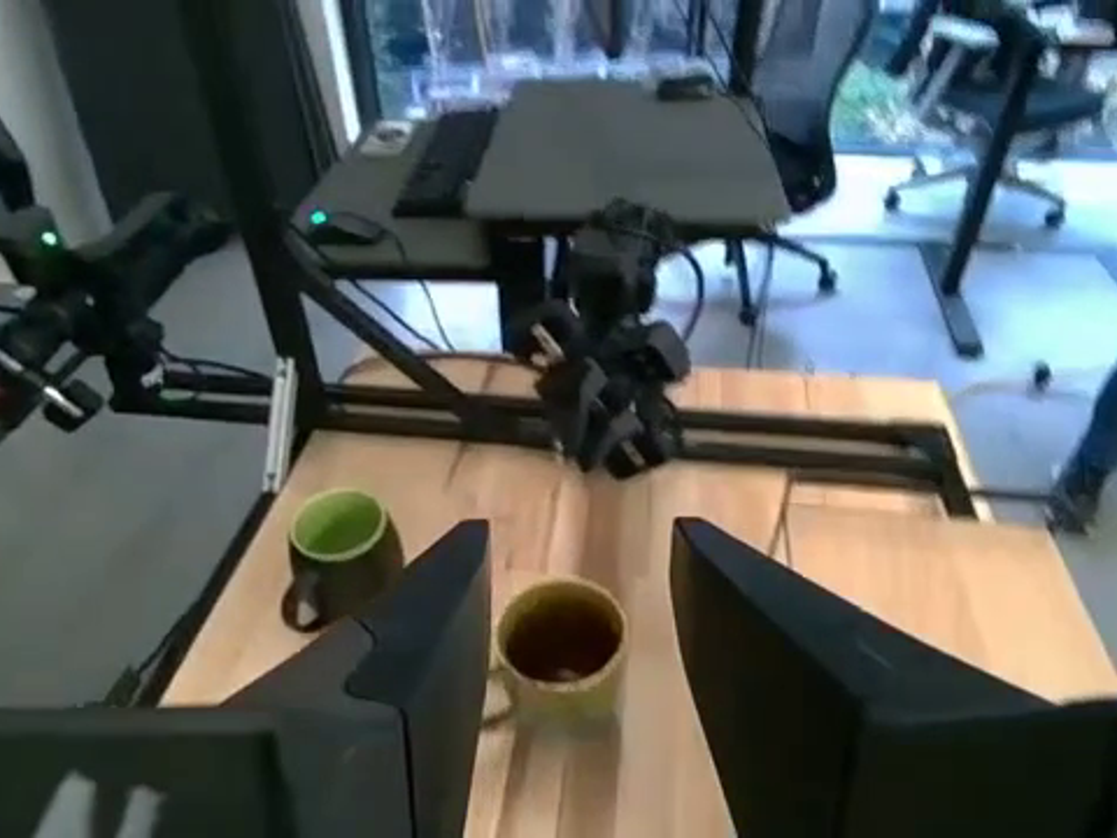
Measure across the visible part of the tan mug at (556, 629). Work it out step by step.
Actual size ≈ 11.0 cm
Endpoints: (556, 578), (556, 725)
Apparent size = 725 - 578 = 147 px
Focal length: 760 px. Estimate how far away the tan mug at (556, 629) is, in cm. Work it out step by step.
Depth = focal length · actual size / apparent size = 760 · 11.0 / 147 = 56.9 cm
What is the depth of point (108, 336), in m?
0.881
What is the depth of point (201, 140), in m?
2.975
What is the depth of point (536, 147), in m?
1.252
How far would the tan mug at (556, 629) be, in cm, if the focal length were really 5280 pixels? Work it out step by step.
Depth = focal length · actual size / apparent size = 5280 · 11.0 / 147 = 395.1 cm
